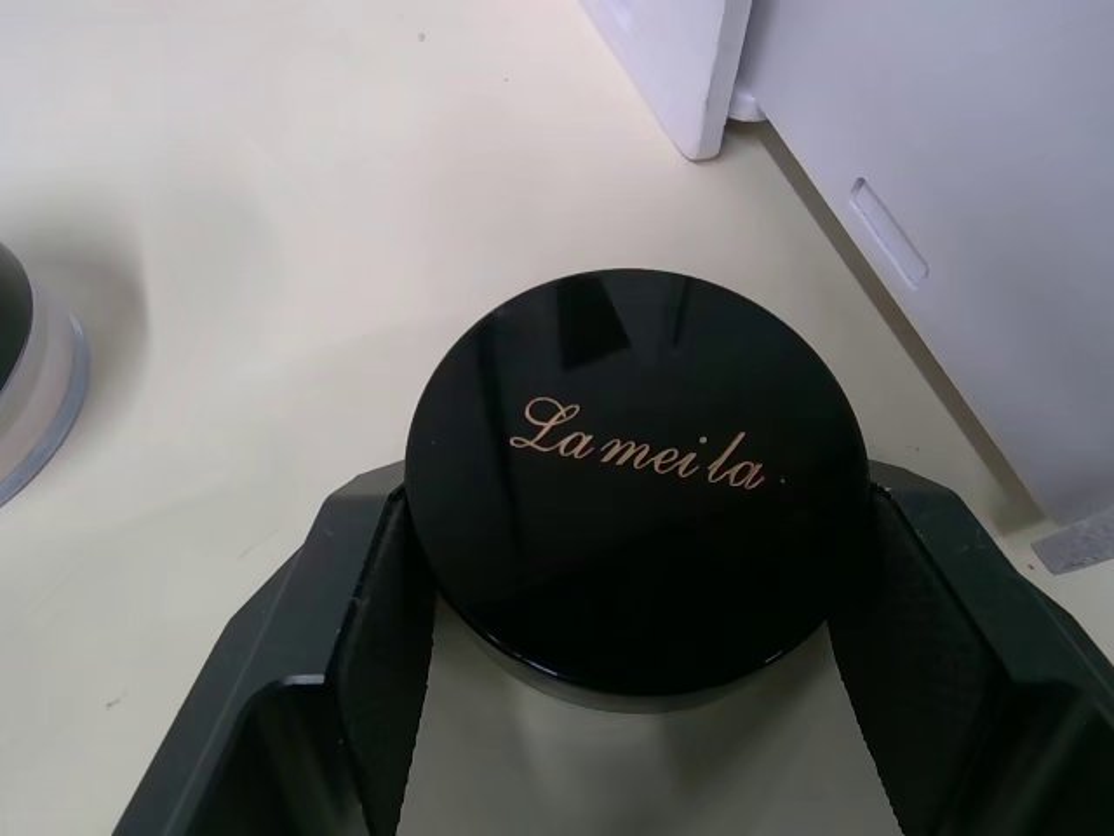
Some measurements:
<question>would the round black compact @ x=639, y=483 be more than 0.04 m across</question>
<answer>yes</answer>
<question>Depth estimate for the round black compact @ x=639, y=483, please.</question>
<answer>7.6 cm</answer>
